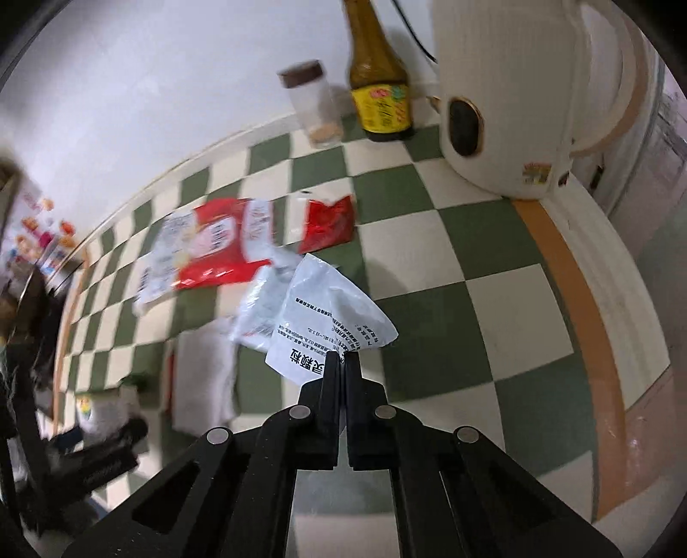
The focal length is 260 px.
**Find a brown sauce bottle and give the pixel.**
[380, 98]

